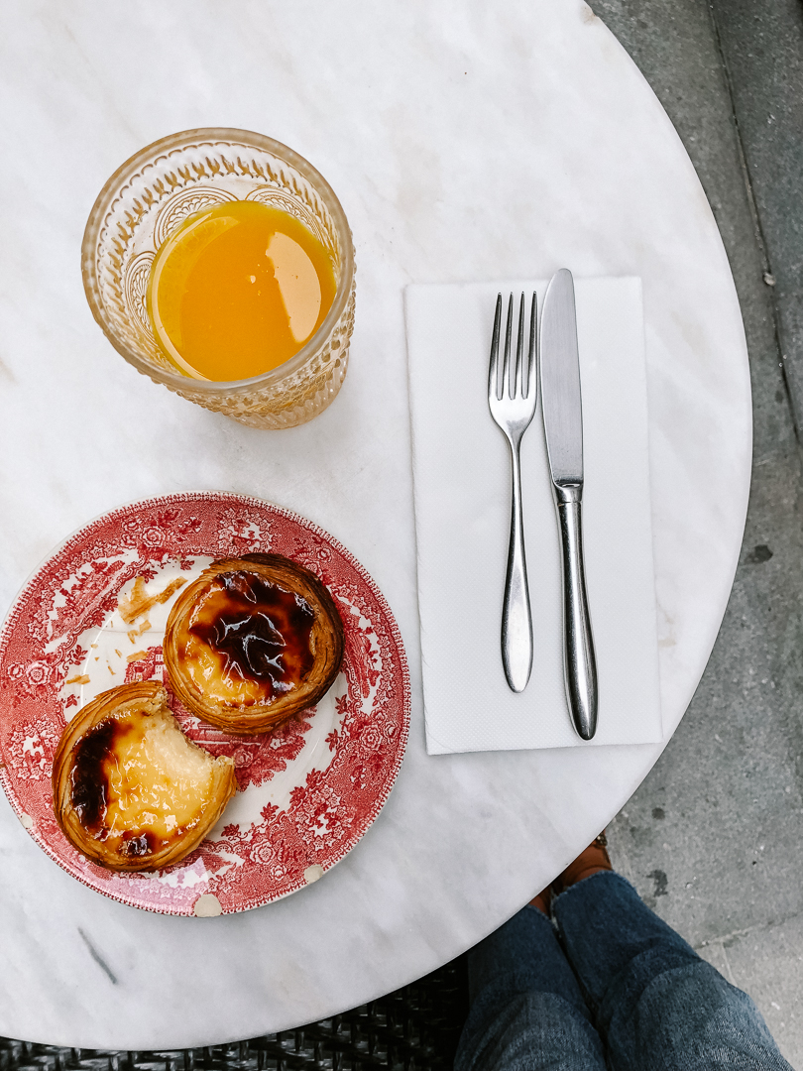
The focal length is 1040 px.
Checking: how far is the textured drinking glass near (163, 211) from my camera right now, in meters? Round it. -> 0.39 m
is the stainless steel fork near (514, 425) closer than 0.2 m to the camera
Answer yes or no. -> No
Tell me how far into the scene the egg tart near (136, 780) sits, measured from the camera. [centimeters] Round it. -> 40 cm
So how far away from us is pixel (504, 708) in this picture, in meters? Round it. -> 0.42 m
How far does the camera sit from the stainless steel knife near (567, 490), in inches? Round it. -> 17 in
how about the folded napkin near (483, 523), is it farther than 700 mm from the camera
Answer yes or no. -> No
